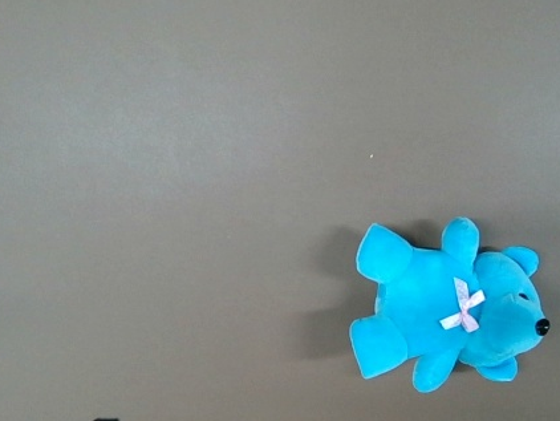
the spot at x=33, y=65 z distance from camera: 21.6 inches
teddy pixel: x=449, y=311
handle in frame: no
